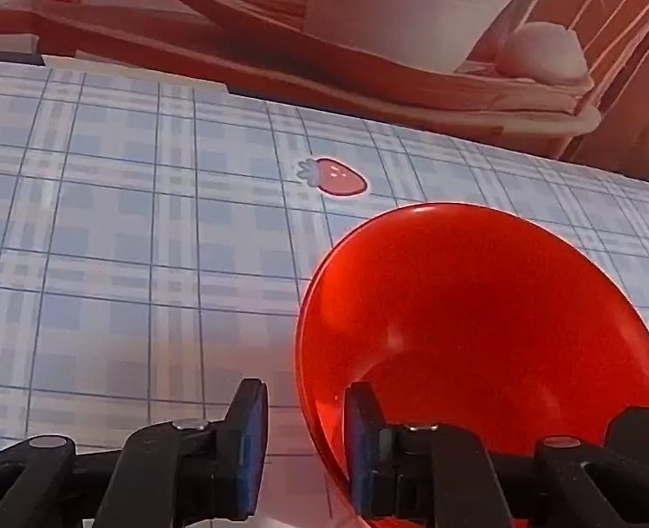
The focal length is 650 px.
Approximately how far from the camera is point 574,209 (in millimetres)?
331

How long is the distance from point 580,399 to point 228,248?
133mm

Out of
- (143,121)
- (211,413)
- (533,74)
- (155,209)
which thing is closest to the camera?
(211,413)

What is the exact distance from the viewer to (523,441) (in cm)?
19.4

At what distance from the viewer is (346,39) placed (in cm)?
38.9

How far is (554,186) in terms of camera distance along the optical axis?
34.0cm

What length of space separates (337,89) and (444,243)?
242 millimetres

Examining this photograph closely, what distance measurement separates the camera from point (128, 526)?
0.232 feet

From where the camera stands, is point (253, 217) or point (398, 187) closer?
point (253, 217)

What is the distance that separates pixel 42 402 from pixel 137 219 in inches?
3.13

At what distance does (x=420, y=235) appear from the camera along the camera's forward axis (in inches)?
7.73

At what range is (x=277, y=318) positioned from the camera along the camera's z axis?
8.63 inches

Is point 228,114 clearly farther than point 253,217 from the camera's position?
Yes

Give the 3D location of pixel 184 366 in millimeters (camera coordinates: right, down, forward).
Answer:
(-43, 32, 195)

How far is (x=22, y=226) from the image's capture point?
206 mm

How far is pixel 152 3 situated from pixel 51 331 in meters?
0.24

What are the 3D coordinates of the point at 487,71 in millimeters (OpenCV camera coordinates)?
(115, -133, 430)
